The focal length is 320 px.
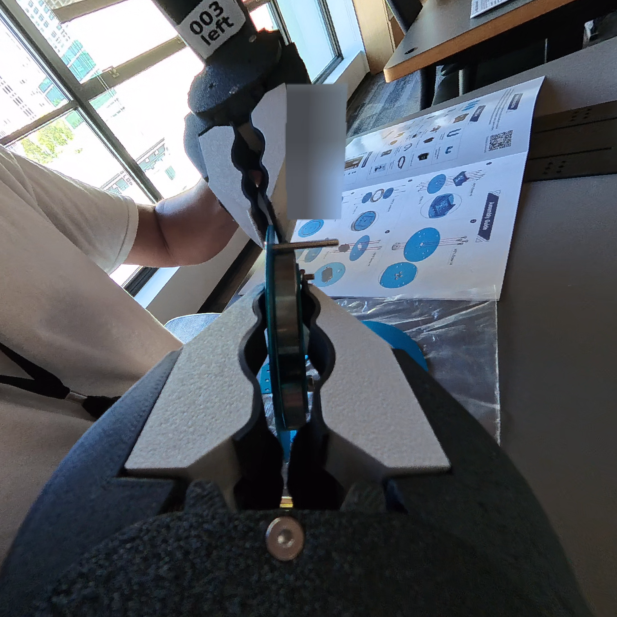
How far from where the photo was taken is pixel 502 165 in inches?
13.70

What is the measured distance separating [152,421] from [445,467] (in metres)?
0.064

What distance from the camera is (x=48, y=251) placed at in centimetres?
29.3

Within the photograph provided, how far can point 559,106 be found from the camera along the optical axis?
38.9 cm

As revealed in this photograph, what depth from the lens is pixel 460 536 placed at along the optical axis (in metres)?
0.053

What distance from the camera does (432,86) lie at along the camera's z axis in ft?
4.334

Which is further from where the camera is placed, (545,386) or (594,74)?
(594,74)

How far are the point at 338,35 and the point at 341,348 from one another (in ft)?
16.503

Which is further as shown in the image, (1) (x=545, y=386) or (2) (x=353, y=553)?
(1) (x=545, y=386)

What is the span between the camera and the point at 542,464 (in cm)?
16.4

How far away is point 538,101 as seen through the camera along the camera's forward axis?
1.372 feet

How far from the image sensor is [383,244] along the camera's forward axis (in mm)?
351

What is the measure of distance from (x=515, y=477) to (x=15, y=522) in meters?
0.317

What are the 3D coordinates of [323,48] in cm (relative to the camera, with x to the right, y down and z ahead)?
(15.5, -299.2, 380.5)

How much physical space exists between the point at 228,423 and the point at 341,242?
0.341 m

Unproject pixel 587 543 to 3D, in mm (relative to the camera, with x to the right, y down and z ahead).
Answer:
(119, 102, 138)

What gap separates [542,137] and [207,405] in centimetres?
44.3

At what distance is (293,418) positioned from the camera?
11.9cm

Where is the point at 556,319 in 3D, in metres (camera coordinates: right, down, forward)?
(0.159, 0.009, 0.214)

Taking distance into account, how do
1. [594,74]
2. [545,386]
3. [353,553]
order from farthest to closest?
1. [594,74]
2. [545,386]
3. [353,553]

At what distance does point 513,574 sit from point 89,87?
2332mm

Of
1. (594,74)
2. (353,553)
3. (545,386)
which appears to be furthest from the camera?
(594,74)
